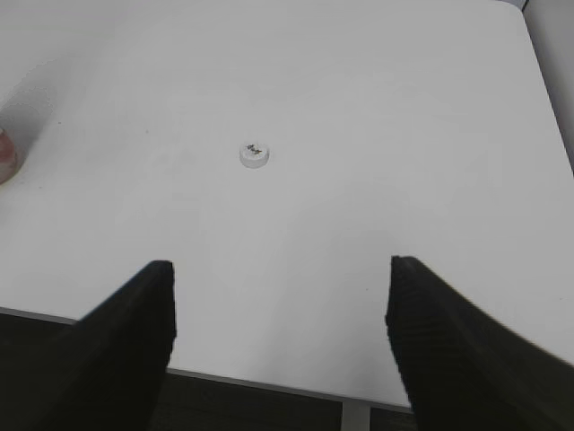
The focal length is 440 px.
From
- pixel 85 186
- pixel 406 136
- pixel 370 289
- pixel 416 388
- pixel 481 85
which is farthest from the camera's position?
pixel 481 85

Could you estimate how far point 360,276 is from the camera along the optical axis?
38.6 centimetres

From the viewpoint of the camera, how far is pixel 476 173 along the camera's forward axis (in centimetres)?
45.9

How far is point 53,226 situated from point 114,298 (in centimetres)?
35.2

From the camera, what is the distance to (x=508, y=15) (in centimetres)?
63.4

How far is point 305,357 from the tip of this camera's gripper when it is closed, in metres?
0.244

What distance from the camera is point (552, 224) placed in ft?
1.399

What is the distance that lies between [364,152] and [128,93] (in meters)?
0.275

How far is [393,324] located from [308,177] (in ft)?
1.101

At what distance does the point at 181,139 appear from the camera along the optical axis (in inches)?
18.42

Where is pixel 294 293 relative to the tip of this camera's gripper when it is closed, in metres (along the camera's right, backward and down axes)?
(0.006, -0.252, 0.055)

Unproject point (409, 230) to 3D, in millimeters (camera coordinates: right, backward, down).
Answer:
(113, -415, 30)

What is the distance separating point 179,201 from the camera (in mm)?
423

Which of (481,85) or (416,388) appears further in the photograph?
(481,85)

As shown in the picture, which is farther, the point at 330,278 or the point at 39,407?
the point at 330,278

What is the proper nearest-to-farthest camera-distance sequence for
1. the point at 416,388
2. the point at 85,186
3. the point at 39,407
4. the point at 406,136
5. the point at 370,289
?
the point at 39,407 → the point at 416,388 → the point at 370,289 → the point at 85,186 → the point at 406,136

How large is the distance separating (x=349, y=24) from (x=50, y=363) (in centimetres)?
60.5

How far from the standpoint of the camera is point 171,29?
57.7 cm

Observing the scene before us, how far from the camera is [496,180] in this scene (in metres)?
0.455

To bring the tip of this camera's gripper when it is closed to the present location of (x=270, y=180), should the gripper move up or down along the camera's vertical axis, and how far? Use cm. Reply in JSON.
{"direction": "up", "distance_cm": 4.4}

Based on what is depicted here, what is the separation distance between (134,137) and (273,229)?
0.604ft

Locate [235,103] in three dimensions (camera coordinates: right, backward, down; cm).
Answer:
(-6.1, -50.3, -10.9)

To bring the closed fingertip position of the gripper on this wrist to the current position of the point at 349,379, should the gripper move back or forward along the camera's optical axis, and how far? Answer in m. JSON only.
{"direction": "forward", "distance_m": 0.215}

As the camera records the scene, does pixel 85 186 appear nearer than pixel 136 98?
Yes

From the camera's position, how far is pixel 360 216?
16.60 inches

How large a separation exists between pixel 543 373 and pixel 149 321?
7.7cm

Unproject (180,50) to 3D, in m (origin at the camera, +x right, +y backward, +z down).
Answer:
(-0.135, -0.554, -0.185)
